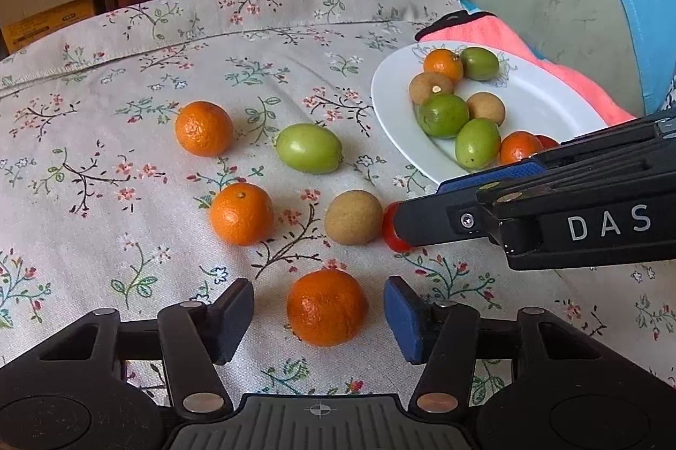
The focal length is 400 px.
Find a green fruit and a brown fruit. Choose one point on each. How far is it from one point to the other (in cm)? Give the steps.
Green fruit: at (309, 148), depth ≈ 21.2 cm
Brown fruit: at (352, 217), depth ≈ 18.2 cm
Difference in the image plane ≈ 4.0 cm
Depth difference = 21.2 - 18.2 = 3.0 cm
Distance = √(difference in the image plane² + depth difference²) = √(4.0² + 3.0²) = 5.0 cm
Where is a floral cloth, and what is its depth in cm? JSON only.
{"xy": [107, 121], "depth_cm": 23.4}
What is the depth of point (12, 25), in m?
0.35
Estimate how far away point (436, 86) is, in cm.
25.3
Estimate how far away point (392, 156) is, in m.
0.24
